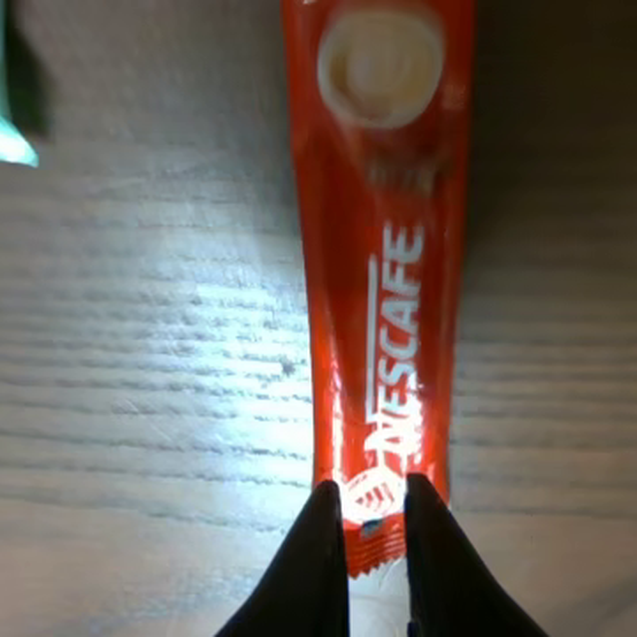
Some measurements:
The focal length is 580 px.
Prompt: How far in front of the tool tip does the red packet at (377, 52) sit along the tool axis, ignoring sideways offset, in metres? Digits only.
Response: 0.020

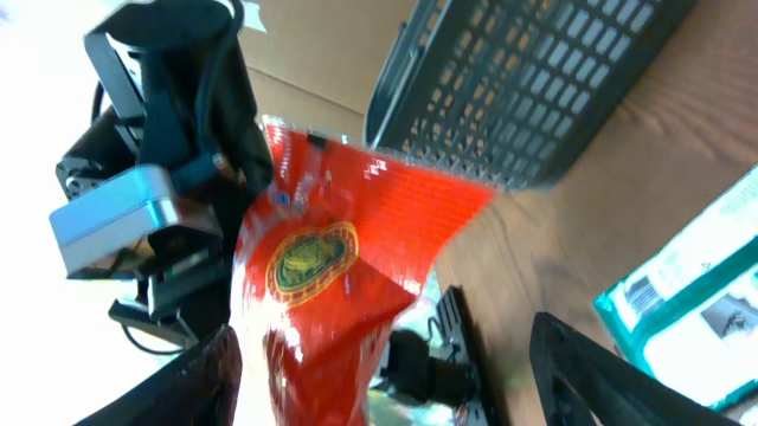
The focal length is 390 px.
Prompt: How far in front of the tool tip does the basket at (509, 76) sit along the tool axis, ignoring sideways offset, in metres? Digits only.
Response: 0.419

